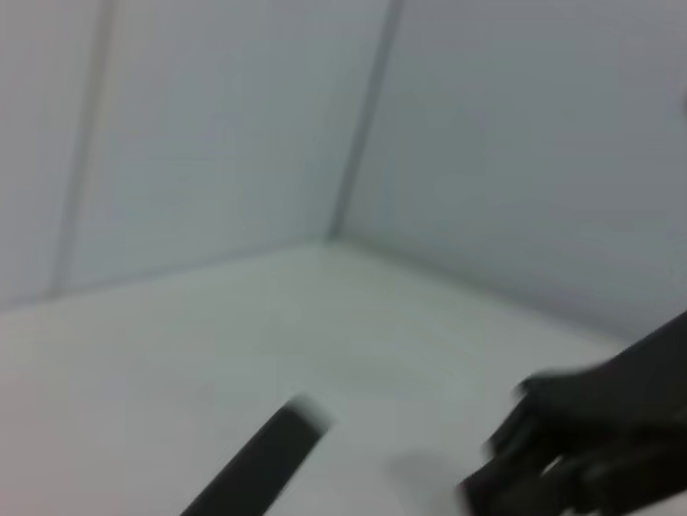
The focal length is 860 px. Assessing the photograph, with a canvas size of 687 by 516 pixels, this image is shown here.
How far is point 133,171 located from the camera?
1.818 ft

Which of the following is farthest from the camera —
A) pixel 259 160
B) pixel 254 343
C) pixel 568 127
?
pixel 568 127

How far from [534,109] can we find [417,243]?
169mm

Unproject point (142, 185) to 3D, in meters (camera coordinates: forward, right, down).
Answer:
(0.569, -0.134, -0.049)

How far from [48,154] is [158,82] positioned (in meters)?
0.10

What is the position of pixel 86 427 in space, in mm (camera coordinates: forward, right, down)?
(394, -120, 79)

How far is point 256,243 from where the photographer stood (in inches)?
29.72

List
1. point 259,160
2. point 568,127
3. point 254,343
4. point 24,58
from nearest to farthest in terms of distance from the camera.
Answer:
point 24,58 → point 254,343 → point 259,160 → point 568,127

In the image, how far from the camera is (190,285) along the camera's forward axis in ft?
2.05

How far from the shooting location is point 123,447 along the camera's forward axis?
0.39 metres

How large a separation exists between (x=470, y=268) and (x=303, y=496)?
1.651ft

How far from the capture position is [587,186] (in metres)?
0.82

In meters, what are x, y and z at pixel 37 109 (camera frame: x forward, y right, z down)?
(0.458, -0.164, -0.080)

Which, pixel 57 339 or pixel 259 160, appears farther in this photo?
pixel 259 160

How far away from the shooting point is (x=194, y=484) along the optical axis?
37.2 cm

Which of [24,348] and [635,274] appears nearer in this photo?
[24,348]

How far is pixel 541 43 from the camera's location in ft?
2.65

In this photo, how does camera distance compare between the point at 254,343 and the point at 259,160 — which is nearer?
the point at 254,343

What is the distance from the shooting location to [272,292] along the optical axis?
26.20 inches

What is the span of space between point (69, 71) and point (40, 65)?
23 mm

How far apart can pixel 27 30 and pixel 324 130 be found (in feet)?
1.28

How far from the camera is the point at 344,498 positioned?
39.6 cm

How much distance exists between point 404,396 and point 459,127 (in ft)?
1.26
